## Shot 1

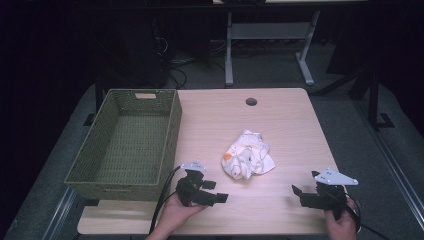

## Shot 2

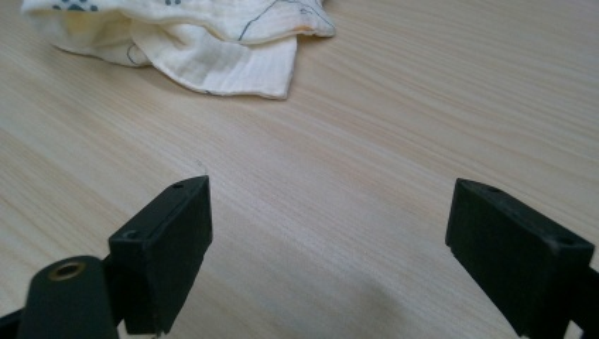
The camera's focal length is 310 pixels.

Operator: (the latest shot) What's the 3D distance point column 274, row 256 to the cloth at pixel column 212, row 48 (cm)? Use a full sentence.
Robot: The distance of point column 274, row 256 from the cloth at pixel column 212, row 48 is about 13.6 cm.
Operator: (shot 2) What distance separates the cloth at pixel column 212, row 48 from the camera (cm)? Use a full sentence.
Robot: The cloth at pixel column 212, row 48 appears at a camera distance of 19.3 cm.
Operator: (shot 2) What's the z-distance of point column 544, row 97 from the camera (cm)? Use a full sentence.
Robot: From the lens, point column 544, row 97 is about 21.0 cm away.
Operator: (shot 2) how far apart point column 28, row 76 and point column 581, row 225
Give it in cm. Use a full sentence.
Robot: The actual distance between point column 28, row 76 and point column 581, row 225 is close to 30.9 cm.
